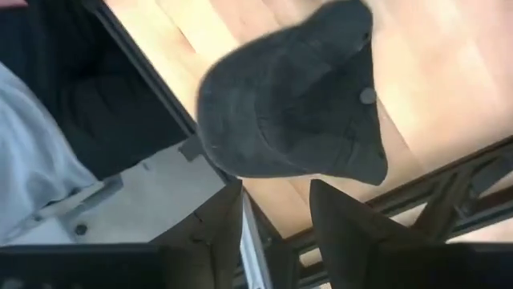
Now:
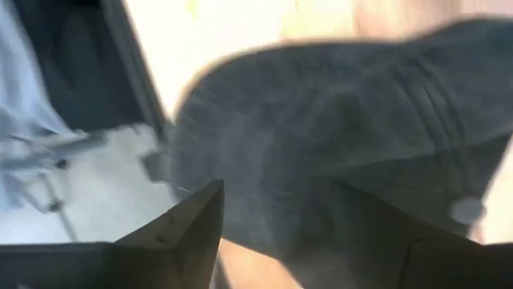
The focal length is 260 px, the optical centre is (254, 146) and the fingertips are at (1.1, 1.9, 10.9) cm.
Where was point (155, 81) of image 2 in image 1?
[177, 96]
